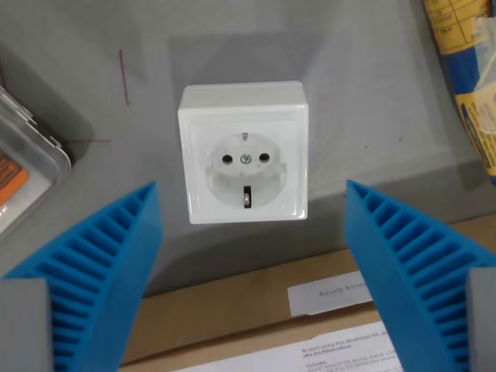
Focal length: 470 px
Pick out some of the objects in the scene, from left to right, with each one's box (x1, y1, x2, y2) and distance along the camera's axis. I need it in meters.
1. clear plastic case: [0, 87, 71, 239], 0.249 m
2. brown cardboard box: [121, 214, 496, 372], 0.266 m
3. white power socket: [178, 81, 308, 224], 0.233 m
4. yellow and blue tube: [423, 0, 496, 184], 0.222 m

